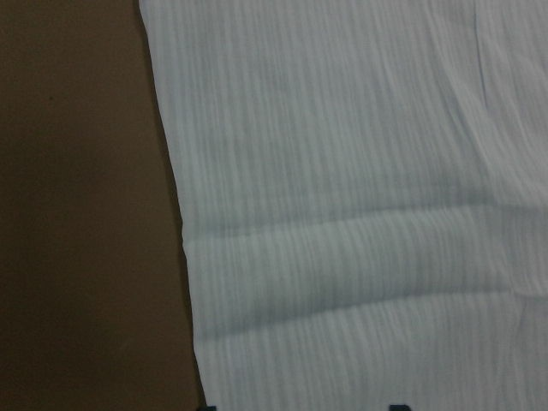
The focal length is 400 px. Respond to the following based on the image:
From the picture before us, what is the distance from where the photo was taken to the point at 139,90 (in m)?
0.19

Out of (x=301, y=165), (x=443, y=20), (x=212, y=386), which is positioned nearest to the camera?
(x=212, y=386)

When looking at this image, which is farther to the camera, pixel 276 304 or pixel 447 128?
pixel 447 128

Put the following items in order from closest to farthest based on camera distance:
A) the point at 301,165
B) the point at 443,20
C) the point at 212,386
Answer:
1. the point at 212,386
2. the point at 301,165
3. the point at 443,20

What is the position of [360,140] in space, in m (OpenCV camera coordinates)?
(0.041, -0.032, 0.191)

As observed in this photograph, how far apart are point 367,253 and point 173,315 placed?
0.291ft

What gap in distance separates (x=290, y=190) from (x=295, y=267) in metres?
0.04

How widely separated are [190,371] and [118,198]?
0.08 metres

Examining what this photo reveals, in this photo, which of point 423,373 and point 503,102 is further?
point 503,102

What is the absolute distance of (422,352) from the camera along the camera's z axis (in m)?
0.17

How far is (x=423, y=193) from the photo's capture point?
0.19 m

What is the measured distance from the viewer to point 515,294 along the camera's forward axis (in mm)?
182

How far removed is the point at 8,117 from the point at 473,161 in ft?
0.71

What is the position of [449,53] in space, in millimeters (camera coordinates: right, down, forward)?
(90, -80, 205)

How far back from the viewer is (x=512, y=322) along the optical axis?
0.588ft

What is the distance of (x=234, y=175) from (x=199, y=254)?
0.04 meters

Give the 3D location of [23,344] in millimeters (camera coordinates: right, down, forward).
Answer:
(-101, 55, 160)

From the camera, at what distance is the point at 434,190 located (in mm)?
188

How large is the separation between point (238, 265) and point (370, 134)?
3.49 inches

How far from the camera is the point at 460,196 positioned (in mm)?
189

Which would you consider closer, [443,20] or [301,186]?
[301,186]

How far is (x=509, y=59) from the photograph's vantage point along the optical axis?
0.21m

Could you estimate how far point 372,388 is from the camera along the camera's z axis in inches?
6.58
